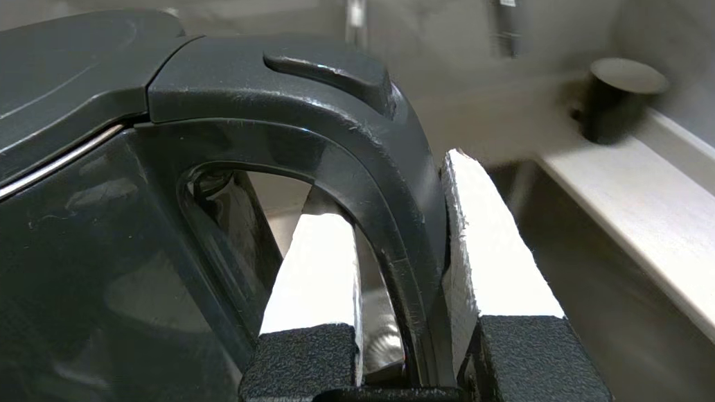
How far away does the handle at x=362, y=177 sit from the point where this was shot in millimetres? Just the number.
Answer:
90
Is it pixel x=583, y=223 or pixel x=677, y=298 that's farther from the camera?
Answer:
pixel x=583, y=223
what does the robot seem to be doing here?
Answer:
gripping a dark kettle by its handle
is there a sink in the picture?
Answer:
yes, there's a sink behind the gripper.
Identify whichever of pixel x=370, y=10 and pixel x=425, y=68 lies farther from the camera.
Answer:
pixel x=425, y=68
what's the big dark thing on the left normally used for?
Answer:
boiling water
Estimate, in the real 3D scene, the distance from the handle at x=362, y=177 to pixel x=684, y=14. Use millimetres. Just the number.
Answer:
672
